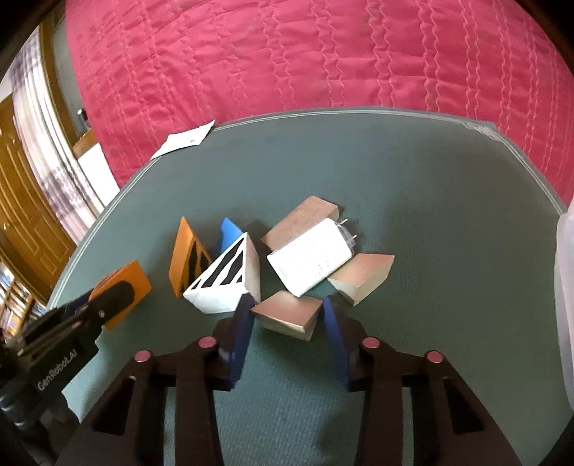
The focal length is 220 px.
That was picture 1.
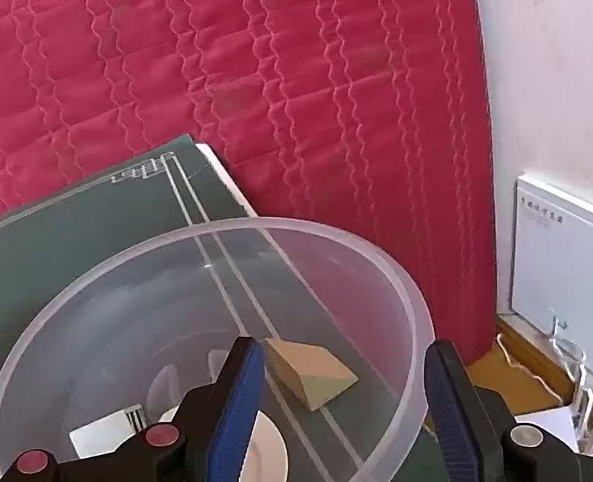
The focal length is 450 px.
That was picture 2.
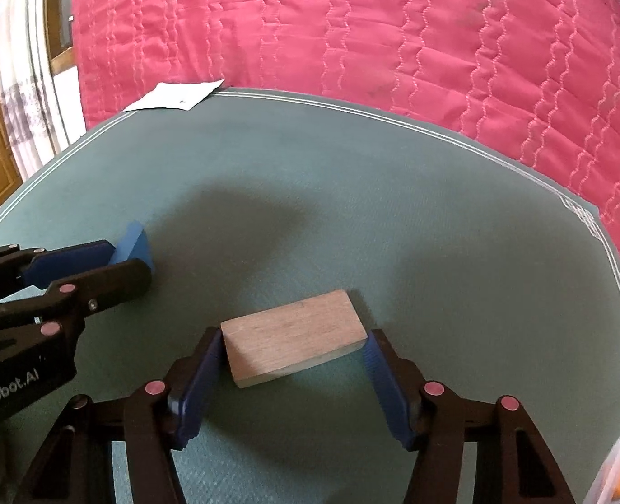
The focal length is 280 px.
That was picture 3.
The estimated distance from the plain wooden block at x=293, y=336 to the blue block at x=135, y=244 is 0.088 metres.
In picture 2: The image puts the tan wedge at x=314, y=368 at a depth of 0.188 metres.
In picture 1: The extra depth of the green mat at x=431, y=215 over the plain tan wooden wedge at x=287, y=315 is 0.044 metres.
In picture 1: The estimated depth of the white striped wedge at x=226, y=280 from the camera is 0.121 metres.
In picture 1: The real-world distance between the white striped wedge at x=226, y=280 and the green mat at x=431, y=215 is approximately 0.165 metres.
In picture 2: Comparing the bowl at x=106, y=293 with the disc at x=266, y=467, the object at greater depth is the bowl.
